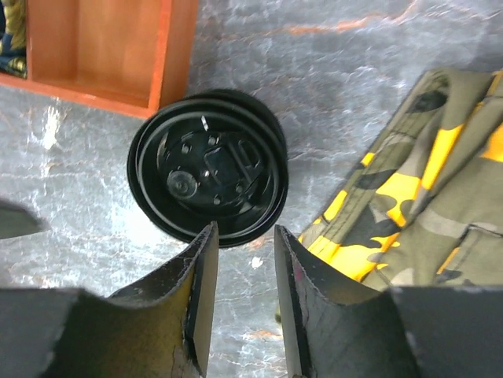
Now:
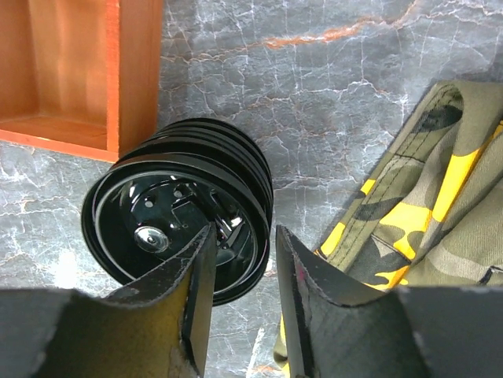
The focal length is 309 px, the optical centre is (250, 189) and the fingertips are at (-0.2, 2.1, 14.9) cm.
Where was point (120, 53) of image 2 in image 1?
[170, 23]
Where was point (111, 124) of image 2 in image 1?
[155, 84]
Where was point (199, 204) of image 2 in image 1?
[229, 151]
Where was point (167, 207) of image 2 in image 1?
[200, 154]
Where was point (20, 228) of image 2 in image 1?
[41, 191]
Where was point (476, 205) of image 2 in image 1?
[458, 172]
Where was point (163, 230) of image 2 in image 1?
[194, 176]
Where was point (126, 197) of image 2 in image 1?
[165, 144]
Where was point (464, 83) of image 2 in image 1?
[452, 71]
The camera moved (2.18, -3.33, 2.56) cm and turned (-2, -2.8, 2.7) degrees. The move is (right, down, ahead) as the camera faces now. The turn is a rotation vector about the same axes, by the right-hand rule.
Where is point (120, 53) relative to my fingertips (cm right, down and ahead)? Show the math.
Match in image 1: (170, 23)
Lens distortion: small
Corrected for the turn = (170, 23) rotated by (2, 2.8, -2.7) degrees = (177, 15)
Disparity in x = 177 - 120 = 57 px
Pixels from centre = 177 - 250 = -73 px
Depth = (focal length × move right - pixels from centre × move ahead) / disparity = (309 × 2.18 - (-73) × 2.56) / 57 = (673.62 - (-186.88)) / 57 = 860.5 / 57 = 15.1 cm
Right of the camera ≈ -6.4 cm
Down from the camera ≈ -6.8 cm
From the fingertips = (right, down, depth) - fingertips = (-6.4, -6.8, 15.1) - (-0.2, 2.1, 14.9) = (-6.2, -8.9, 0.2) cm
Between the fingers? no
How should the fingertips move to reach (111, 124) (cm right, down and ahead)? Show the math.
Match in image 1: (155, 84)
Lens distortion: small
Corrected for the turn = (155, 84) rotated by (2, 2.8, -2.7) degrees = (165, 78)
Disparity in x = 165 - 111 = 54 px
Pixels from centre = 165 - 250 = -85 px
Depth = (focal length × move right - pixels from centre × move ahead) / disparity = (309 × 2.18 - (-85) × 2.56) / 54 = (673.62 - (-217.6)) / 54 = 891.22 / 54 = 16.5 cm
Right of the camera = (x - centre x) × depth / focal length = (111 - 250) × 16.5 / 309 = -7.4 cm
Down from the camera = (y - centre y) × depth / focal length = (124 - 189) × 16.5 / 309 = -3.5 cm
From the fingertips = (right, down, depth) - fingertips = (-7.4, -3.5, 16.5) - (-0.2, 2.1, 14.9) = (-7.2, -5.6, 1.6) cm
Between the fingers? no
